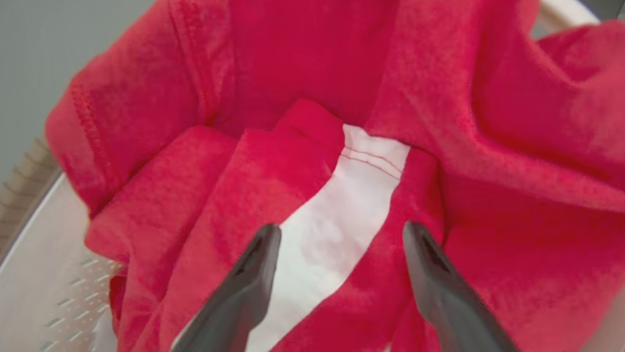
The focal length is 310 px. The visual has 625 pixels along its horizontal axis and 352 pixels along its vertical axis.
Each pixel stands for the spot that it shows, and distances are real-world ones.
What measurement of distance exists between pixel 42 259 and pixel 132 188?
0.06 metres

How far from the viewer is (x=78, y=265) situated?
176 millimetres

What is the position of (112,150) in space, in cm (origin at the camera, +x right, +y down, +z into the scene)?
(-9.0, -1.1, 14.6)

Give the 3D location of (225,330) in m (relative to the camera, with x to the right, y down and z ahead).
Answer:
(-0.020, 0.035, 0.068)

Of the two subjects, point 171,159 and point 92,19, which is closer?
point 171,159

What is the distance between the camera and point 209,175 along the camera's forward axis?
0.15 m

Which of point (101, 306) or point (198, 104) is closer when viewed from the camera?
point (198, 104)

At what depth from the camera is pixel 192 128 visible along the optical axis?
167 millimetres

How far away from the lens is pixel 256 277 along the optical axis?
82mm

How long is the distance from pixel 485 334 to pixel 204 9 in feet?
0.50

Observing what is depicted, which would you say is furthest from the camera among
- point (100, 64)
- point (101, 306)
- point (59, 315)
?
point (101, 306)

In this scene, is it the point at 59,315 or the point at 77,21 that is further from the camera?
the point at 77,21

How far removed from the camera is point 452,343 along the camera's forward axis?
6.3 centimetres

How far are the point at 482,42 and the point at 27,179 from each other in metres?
0.18

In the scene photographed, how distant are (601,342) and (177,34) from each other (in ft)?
0.69

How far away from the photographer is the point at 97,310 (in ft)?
0.66

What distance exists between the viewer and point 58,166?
13.9cm

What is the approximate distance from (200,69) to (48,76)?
24.4 centimetres

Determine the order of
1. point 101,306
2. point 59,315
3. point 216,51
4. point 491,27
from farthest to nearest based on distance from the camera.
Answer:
1. point 101,306
2. point 59,315
3. point 216,51
4. point 491,27

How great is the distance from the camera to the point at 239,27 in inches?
5.78

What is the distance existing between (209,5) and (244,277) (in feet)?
0.38

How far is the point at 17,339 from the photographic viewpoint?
15.3cm

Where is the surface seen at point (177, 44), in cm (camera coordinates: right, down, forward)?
(-5.7, -5.6, 14.0)
